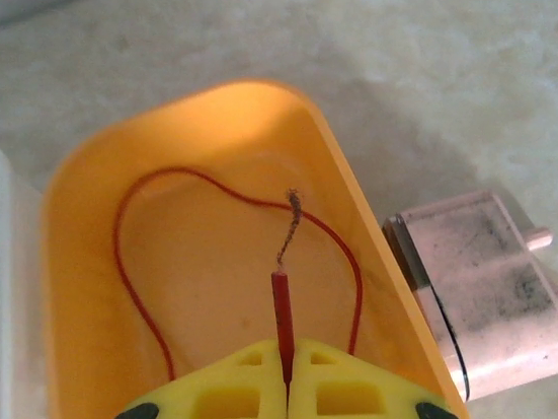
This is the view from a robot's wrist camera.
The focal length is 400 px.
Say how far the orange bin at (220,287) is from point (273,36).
21.5 centimeters or so.
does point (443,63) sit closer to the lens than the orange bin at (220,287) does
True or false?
false
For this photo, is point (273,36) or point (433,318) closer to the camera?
Point (433,318) is nearer.
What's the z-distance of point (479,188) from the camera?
25.0 centimeters, roughly.
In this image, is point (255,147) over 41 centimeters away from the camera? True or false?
false
